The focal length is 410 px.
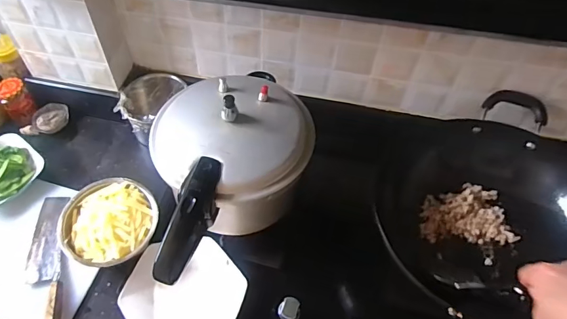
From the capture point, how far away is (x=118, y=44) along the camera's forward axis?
0.889 meters

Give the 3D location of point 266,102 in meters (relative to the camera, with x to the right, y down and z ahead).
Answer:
(-0.034, -0.094, 0.688)

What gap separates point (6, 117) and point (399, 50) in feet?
2.991

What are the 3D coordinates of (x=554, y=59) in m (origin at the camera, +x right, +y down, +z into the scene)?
(0.436, -0.163, 0.770)

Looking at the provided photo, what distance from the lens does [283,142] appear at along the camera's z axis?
2.137 feet

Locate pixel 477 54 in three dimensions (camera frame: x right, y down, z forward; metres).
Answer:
(0.322, -0.178, 0.778)

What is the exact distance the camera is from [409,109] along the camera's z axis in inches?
35.38

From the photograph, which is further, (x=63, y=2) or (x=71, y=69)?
(x=71, y=69)

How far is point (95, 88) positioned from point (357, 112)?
24.51 inches

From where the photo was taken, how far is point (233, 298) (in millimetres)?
720

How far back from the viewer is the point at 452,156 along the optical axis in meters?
0.804

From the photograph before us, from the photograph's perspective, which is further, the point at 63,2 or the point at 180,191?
the point at 63,2

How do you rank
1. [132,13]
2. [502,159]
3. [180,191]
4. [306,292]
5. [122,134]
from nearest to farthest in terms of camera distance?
[180,191]
[502,159]
[306,292]
[132,13]
[122,134]

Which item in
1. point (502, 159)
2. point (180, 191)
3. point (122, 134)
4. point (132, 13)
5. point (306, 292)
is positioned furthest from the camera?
point (122, 134)

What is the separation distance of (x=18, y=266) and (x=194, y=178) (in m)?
0.455

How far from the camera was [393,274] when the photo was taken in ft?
2.427

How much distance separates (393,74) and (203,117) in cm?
39.3

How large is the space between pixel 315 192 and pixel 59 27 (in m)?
0.632

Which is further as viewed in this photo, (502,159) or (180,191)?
(502,159)

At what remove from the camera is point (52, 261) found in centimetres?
76.0

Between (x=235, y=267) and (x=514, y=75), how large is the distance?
59.5 centimetres

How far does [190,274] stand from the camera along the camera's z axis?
761 millimetres

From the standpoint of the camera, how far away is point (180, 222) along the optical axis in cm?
56.8
